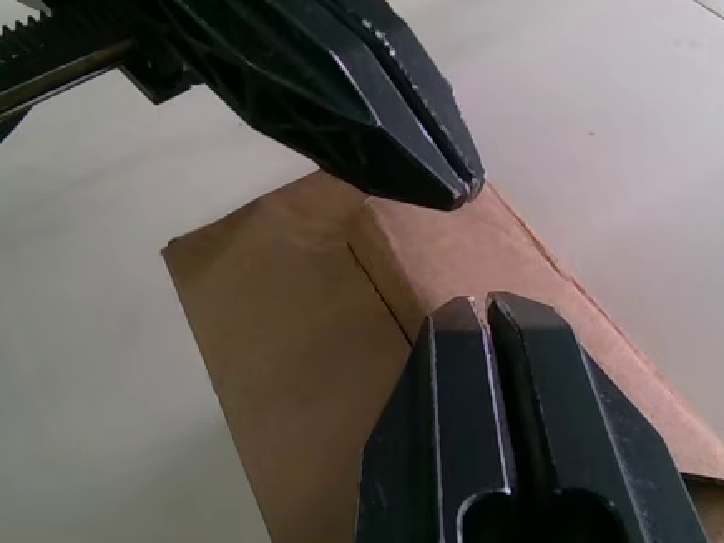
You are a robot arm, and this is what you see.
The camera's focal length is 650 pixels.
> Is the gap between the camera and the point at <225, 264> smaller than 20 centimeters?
Yes
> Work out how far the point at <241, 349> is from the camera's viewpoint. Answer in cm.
The point at <241, 349> sits about 12.2 centimeters away.
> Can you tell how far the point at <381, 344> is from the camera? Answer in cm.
Roughly 11.2 centimeters.
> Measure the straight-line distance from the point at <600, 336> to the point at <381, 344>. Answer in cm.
They're about 3.8 centimeters apart.
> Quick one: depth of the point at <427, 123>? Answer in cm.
Its depth is about 11.0 centimeters.
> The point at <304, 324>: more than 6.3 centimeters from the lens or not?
Yes
